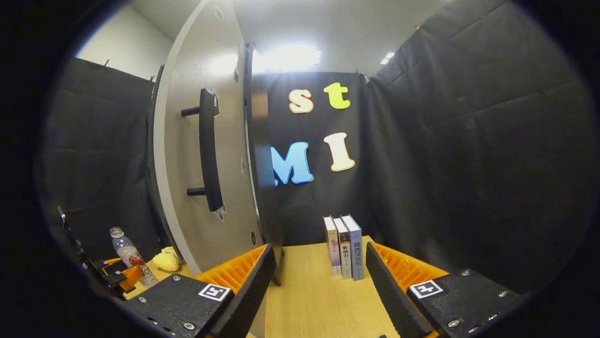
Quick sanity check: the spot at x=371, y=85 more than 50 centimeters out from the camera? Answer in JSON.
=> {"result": true}
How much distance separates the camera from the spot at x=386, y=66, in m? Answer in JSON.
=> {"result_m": 0.999}
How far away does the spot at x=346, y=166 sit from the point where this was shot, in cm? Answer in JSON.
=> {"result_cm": 119.2}
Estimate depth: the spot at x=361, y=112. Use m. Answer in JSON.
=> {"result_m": 1.277}
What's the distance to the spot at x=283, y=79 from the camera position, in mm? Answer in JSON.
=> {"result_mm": 1314}
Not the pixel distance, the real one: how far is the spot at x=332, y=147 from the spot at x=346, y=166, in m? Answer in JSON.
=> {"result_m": 0.175}
